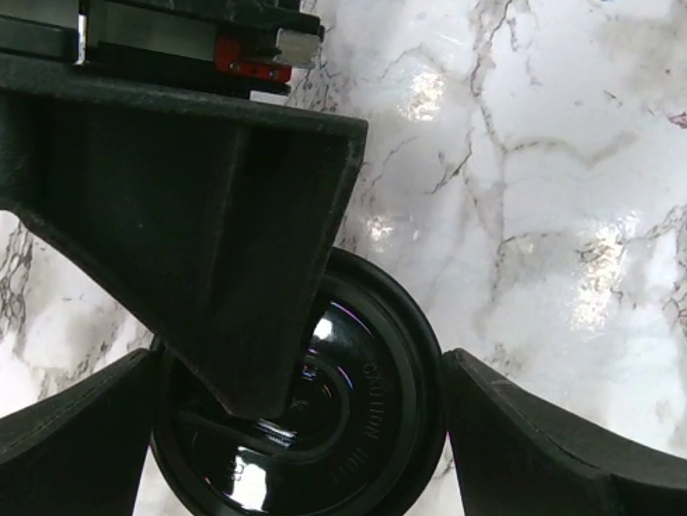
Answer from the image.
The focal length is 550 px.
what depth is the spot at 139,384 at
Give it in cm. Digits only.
13.0
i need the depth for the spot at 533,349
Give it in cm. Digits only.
23.8
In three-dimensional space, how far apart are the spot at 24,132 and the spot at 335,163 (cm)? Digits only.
5.4
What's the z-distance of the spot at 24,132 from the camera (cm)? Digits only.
8.9
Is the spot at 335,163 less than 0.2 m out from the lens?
Yes
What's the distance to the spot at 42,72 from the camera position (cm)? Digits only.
8.1
